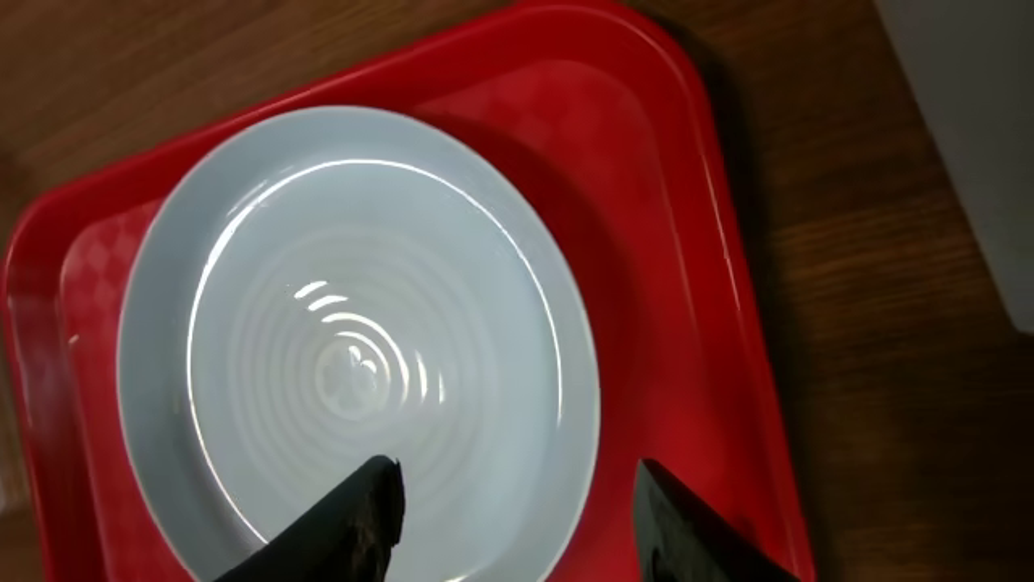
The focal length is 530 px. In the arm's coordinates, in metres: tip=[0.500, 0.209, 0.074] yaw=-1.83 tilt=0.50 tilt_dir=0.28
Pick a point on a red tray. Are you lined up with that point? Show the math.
Red tray: pixel (687, 193)
Where the gripper would land: (575, 401)
Error right in the image ~ 0.033 m
Error up in the image ~ 0.064 m
Image right, in the arm's axes = (cos(yaw), sin(yaw)) = (cos(-1.83), sin(-1.83)) = (-0.256, -0.967)
Image up, in the arm's axes = (-sin(yaw), cos(yaw)) = (0.967, -0.256)
Move = error right * image right + error up * image up = 0.033 * (-0.256, -0.967) + 0.064 * (0.967, -0.256) = (0.053, -0.048) m
Target = tip + move = (0.500, 0.209) + (0.053, -0.048) = (0.553, 0.161) m
Distance to move = sqrt(0.053**2 + (-0.048)**2) = 0.072 m
Lined up (within 0.02 m)? 0.072 >= 0.02, so no
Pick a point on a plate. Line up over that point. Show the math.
Plate: pixel (357, 324)
Where the gripper would land: (575, 401)
Error right in the image ~ -0.079 m
Error up in the image ~ 0.021 m
Image right, in the arm's axes = (cos(yaw), sin(yaw)) = (cos(-1.83), sin(-1.83)) = (-0.256, -0.967)
Image up, in the arm's axes = (-sin(yaw), cos(yaw)) = (0.967, -0.256)
Move = error right * image right + error up * image up = -0.079 * (-0.256, -0.967) + 0.021 * (0.967, -0.256) = (0.041, 0.071) m
Target = tip + move = (0.500, 0.209) + (0.041, 0.071) = (0.541, 0.280) m
Distance to move = sqrt(0.041**2 + 0.071**2) = 0.082 m
Lined up before the move (within 0.02 m)? 0.082 >= 0.02, so no
